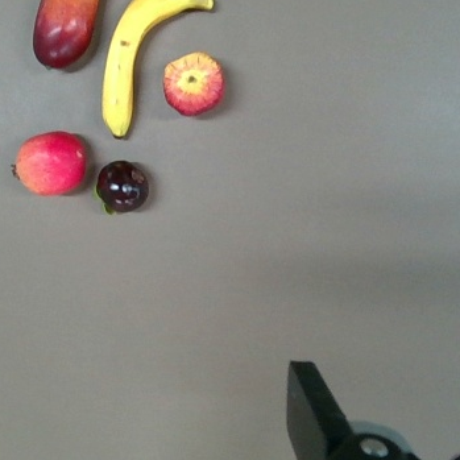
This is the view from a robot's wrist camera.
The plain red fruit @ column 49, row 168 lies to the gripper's left.
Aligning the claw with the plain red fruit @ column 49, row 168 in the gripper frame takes 0.124 metres left and 0.055 metres up.
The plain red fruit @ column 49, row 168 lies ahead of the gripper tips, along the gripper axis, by 0.413 metres.
